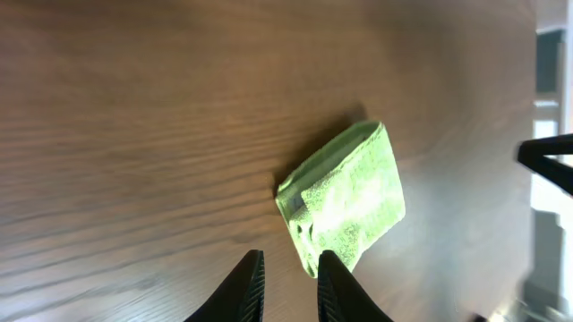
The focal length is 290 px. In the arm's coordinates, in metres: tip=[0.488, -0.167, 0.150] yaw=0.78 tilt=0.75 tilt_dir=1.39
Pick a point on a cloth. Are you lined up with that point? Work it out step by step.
Cloth: pixel (338, 199)
Spot straight below the gripper: (159, 194)
Gap right in the picture ≈ 0.151 m
Gap up in the picture ≈ -0.013 m
Picture right, in the arm's axes = (cos(yaw), sin(yaw)) = (cos(0.78), sin(0.78)) = (0.711, 0.703)
Picture up, in the arm's axes = (-sin(yaw), cos(yaw)) = (-0.703, 0.711)
Move = gap right × picture right + gap up × picture up = 0.151 × (0.711, 0.703) + (-0.013) × (-0.703, 0.711) = (0.116, 0.097) m
Goal = tip + move = (0.488, -0.167) + (0.116, 0.097) = (0.604, -0.070) m
Length of the move = √(0.116² + 0.097²) = 0.151 m
Lined up (within 0.02 m)? 0.151 ≥ 0.02, so no
